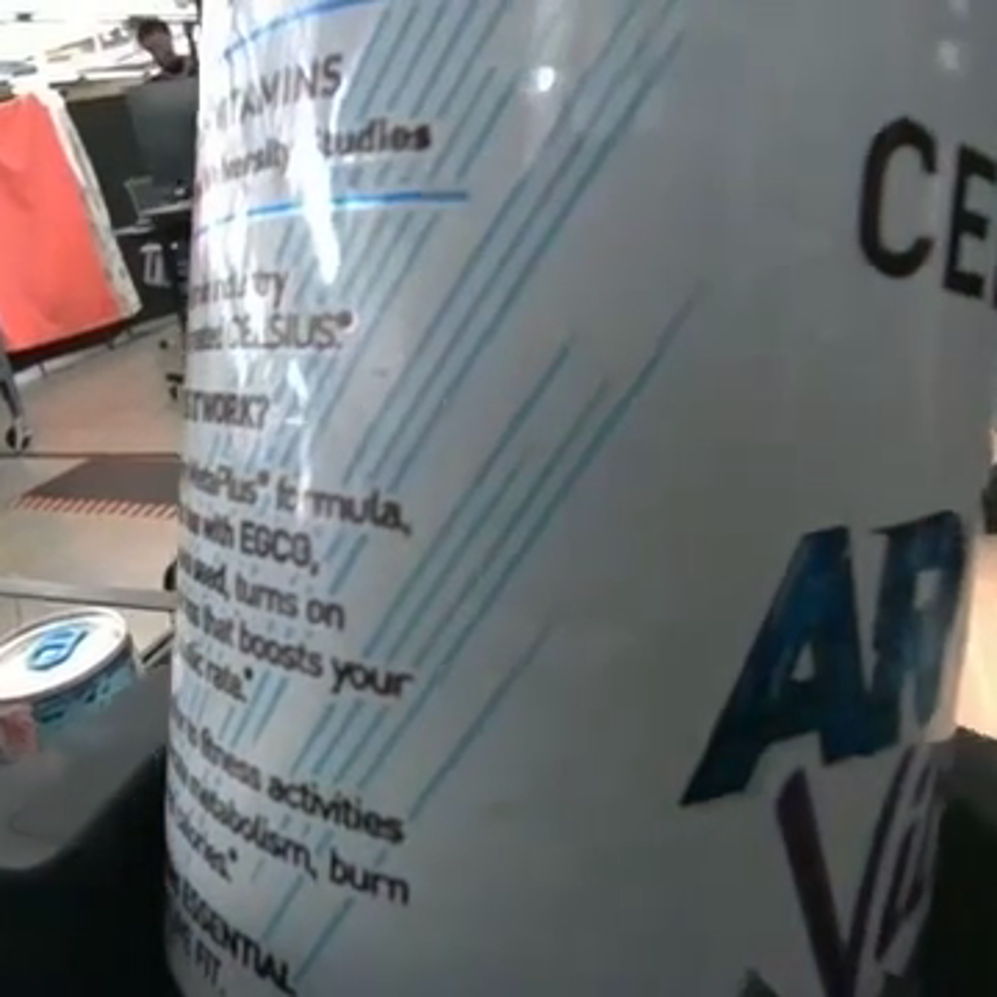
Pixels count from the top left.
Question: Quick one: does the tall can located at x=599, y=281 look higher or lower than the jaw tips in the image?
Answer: higher

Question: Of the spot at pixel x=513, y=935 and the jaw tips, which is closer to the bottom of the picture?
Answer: the spot at pixel x=513, y=935

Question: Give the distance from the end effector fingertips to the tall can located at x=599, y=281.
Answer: 2.6 inches

